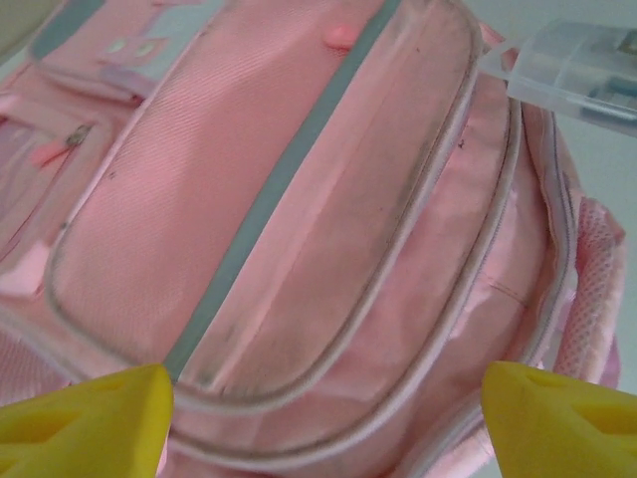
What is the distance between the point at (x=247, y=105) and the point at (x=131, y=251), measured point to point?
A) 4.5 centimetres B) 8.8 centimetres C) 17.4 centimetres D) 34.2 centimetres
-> B
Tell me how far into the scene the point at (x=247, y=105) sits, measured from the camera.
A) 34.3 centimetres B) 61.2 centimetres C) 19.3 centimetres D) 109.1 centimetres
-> C
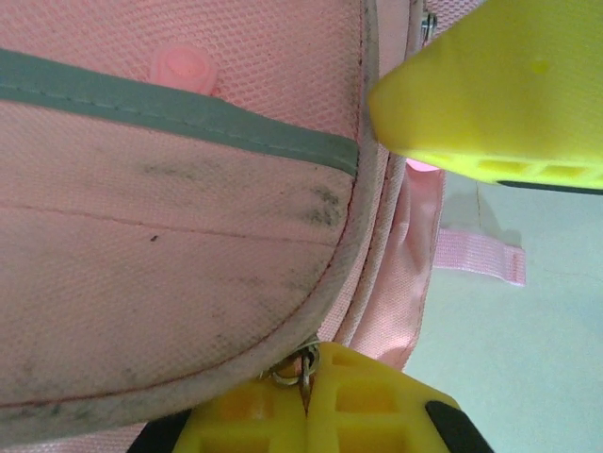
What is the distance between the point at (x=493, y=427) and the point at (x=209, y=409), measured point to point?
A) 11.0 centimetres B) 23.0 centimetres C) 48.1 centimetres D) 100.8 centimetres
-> B
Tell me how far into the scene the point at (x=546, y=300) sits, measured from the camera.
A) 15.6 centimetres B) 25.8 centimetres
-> B
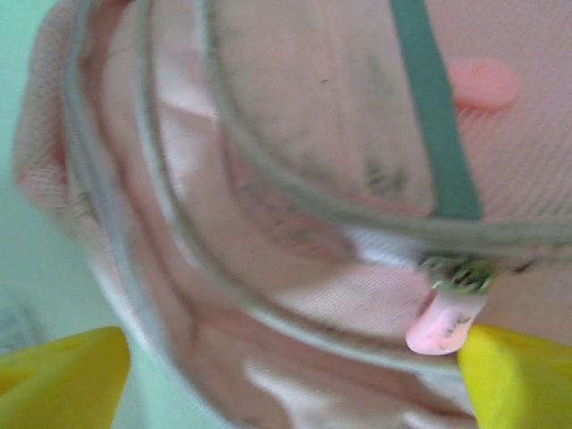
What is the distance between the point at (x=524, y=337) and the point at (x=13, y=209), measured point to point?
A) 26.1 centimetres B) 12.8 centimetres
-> A
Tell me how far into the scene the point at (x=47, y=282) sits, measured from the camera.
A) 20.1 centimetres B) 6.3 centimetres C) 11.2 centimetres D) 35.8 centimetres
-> A
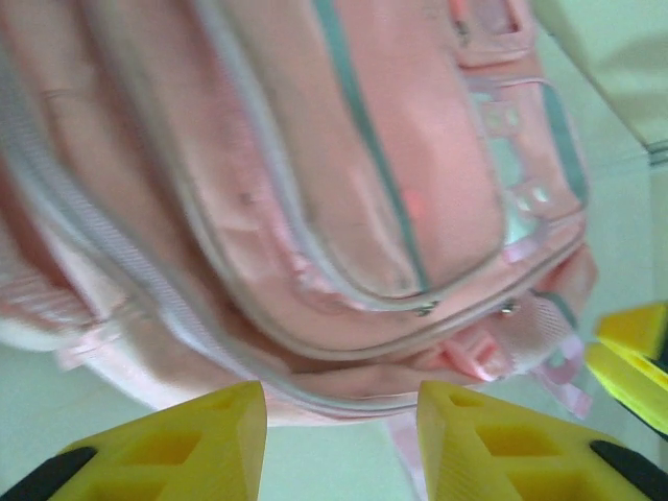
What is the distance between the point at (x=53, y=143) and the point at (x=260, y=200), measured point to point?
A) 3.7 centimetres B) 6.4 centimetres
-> B
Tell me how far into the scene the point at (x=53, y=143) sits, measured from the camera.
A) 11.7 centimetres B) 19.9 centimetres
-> A
